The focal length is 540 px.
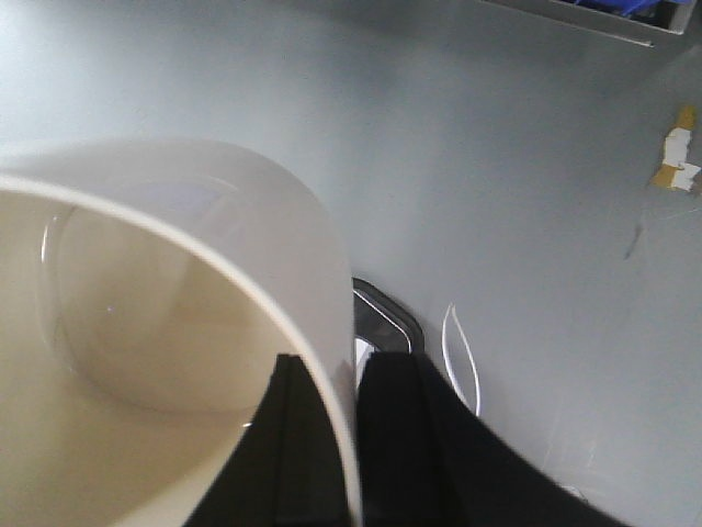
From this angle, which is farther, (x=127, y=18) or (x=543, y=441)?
(x=127, y=18)

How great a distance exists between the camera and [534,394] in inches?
39.00

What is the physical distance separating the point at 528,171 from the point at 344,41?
43.5cm

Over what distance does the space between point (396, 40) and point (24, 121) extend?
92.0 centimetres

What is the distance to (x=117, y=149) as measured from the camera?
0.128m

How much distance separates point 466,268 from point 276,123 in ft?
1.544

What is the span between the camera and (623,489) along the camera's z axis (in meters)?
0.979

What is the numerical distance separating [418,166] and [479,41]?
0.352m

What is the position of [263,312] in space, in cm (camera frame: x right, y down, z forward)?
(-3.0, 2.5, 19.1)

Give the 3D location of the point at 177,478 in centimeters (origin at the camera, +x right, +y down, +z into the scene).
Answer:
(-5.6, 7.6, 17.6)

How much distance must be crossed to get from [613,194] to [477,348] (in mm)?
482

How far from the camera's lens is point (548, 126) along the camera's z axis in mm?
993

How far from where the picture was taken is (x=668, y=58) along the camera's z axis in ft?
4.338

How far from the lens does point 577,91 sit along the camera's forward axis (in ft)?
3.573

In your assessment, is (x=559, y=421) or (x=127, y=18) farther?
(x=127, y=18)

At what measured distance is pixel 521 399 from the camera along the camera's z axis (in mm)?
990

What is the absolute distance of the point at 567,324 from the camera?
3.211ft

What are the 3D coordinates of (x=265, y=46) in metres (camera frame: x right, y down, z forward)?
(-0.162, -0.385, 1.058)

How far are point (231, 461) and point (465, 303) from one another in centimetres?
94.5

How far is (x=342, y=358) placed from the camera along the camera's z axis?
10.8 centimetres
